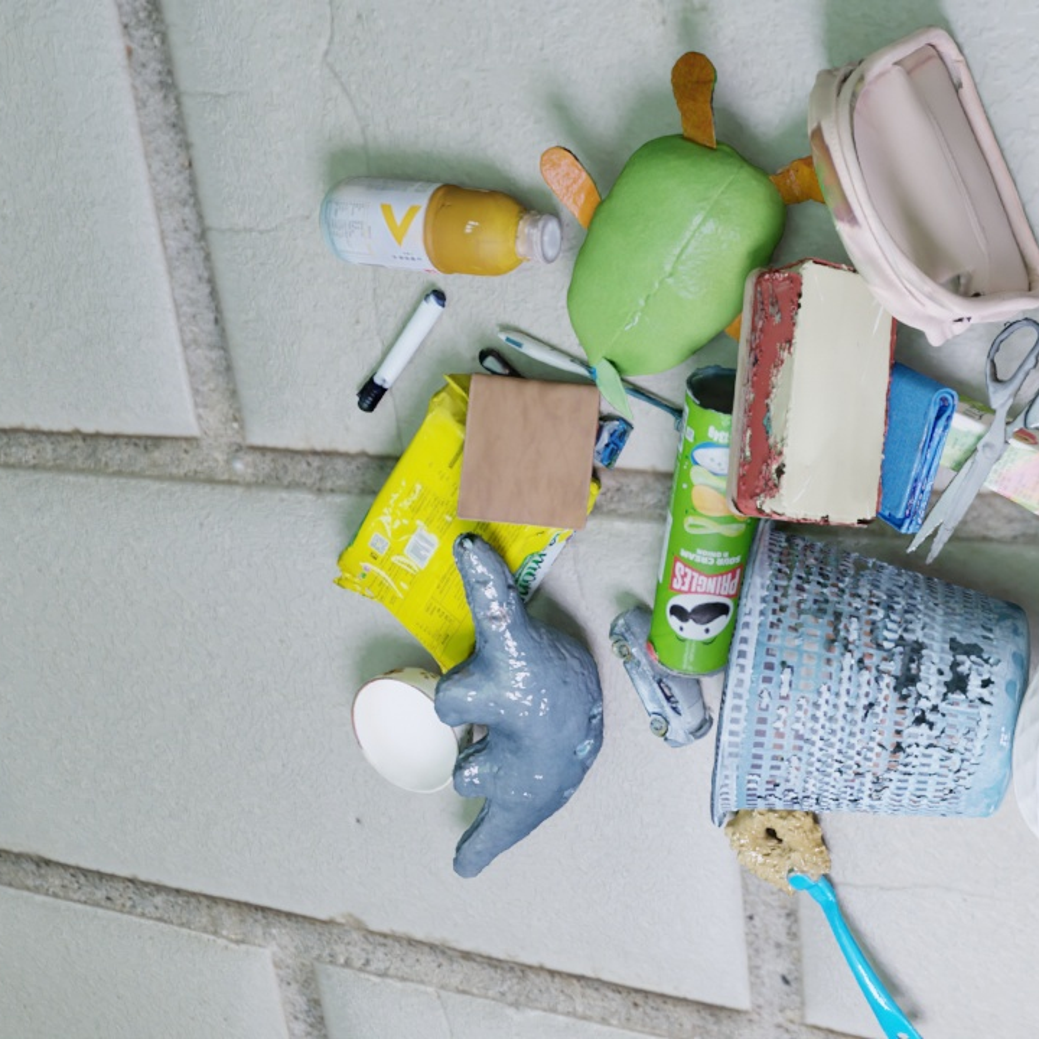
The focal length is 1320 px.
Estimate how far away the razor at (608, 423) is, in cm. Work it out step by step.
Edge pixels: (477, 361), (627, 441)
True span across the view ≈ 13.5 cm
Span in pixels = sqrt((627 - 477)^2 + (441 - 361)^2) = 170 px
Depth = focal length * true span / span in pixels = 1320 * 13.5 / 170 = 104.8 cm
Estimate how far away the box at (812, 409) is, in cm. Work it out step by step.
Edge pixels: (822, 259), (797, 522)
True span across the view ≈ 17.3 cm
Span in pixels = sqrt((822 - 797)^2 + (522 - 259)^2) = 264 px
Depth = focal length * true span / span in pixels = 1320 * 17.3 / 264 = 86.5 cm
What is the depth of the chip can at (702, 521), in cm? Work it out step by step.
Edge pixels: (734, 371), (688, 675)
True span across the view ≈ 22.8 cm
Span in pixels = sqrt((734 - 688)^2 + (675 - 371)^2) = 307 px
Depth = focal length * true span / span in pixels = 1320 * 22.8 / 307 = 98.0 cm
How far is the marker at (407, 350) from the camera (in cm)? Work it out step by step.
Edge pixels: (443, 290), (360, 410)
True span across the view ≈ 12.0 cm
Span in pixels = sqrt((443 - 360)^2 + (410 - 290)^2) = 146 px
Depth = focal length * true span / span in pixels = 1320 * 12.0 / 146 = 108.5 cm
